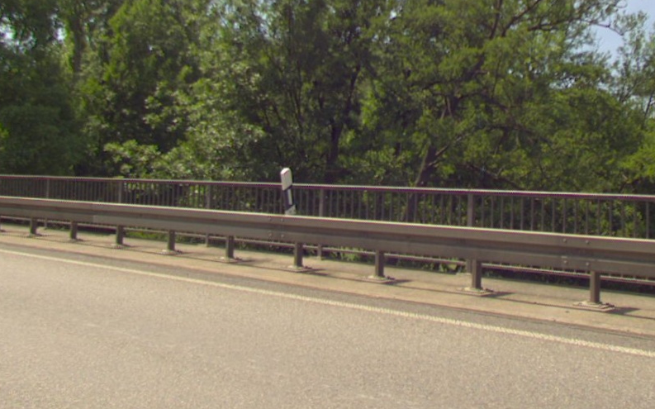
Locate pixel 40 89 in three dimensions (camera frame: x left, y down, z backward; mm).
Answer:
(21233, -8366, -61904)

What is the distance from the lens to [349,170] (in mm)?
39725

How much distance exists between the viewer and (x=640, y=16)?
84.4 ft

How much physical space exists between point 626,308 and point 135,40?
45394 mm

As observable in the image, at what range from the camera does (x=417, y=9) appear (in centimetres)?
2821

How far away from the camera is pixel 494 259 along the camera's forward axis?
7.95 meters

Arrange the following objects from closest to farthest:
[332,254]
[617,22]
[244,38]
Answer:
[332,254] → [617,22] → [244,38]

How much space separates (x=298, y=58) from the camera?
93.0ft

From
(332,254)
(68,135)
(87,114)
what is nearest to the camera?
(332,254)

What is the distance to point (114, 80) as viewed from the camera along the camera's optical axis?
70154mm

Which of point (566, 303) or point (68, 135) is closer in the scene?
point (566, 303)

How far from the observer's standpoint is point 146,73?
7051cm

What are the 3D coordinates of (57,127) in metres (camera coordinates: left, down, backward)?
(19.21, -5.41, -59.80)

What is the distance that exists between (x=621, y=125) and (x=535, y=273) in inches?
1933

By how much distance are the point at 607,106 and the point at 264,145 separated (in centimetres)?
2621

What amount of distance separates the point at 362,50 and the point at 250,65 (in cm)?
401

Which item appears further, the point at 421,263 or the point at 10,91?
the point at 10,91

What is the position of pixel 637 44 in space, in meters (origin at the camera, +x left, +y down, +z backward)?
(-20.55, -10.33, -53.02)

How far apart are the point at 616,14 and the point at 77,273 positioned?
20270 millimetres

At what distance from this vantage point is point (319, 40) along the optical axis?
1147 inches

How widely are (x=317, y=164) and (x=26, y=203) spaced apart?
65.3 ft

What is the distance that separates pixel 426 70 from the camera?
104 ft

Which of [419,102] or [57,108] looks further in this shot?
[57,108]
